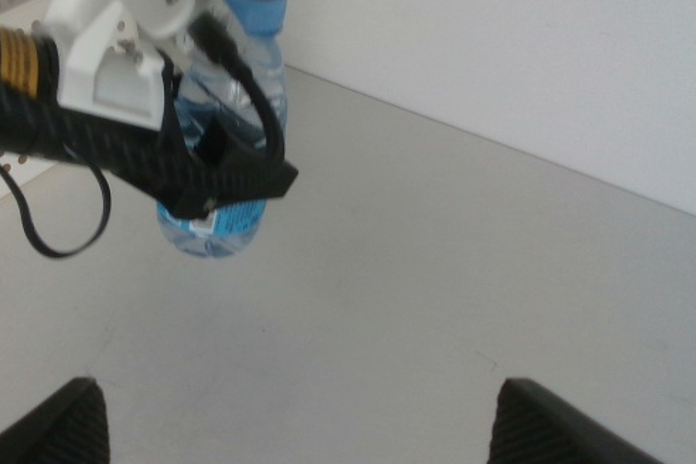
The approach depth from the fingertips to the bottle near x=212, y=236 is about 259 millimeters.
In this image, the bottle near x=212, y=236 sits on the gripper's left.
